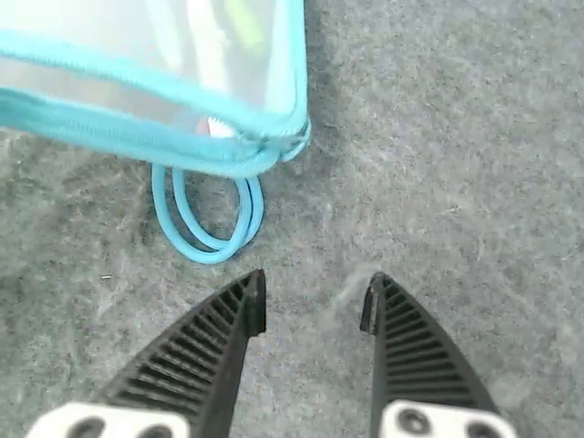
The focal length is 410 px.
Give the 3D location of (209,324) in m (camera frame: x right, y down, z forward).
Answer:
(-0.023, 0.027, 0.106)

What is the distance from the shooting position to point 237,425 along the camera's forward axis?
0.624 ft

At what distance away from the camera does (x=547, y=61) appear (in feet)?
0.877

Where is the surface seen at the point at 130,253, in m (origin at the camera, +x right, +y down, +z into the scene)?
(-0.086, 0.017, 0.208)

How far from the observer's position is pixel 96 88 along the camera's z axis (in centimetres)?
22.9

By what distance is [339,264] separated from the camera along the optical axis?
0.216 m

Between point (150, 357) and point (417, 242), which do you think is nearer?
point (150, 357)

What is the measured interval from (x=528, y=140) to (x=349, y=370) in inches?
6.82

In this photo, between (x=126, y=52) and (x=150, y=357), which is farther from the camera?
(x=126, y=52)

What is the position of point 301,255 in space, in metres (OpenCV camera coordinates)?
(0.001, 0.019, 0.216)

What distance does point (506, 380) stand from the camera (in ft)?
0.675

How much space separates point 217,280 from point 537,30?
0.863 feet

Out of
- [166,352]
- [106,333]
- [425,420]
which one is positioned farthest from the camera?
[106,333]

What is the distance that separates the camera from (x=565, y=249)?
0.230m

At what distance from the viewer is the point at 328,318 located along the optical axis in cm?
20.7

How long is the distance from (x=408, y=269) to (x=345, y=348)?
2.09 inches

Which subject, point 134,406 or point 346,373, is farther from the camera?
point 346,373

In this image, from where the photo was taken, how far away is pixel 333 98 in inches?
9.76

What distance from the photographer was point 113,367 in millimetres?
193

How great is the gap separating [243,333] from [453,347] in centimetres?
5.5

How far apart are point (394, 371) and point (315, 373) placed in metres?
0.117

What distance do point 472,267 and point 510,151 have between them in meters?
0.078

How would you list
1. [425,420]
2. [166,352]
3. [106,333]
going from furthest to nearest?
[106,333] → [166,352] → [425,420]
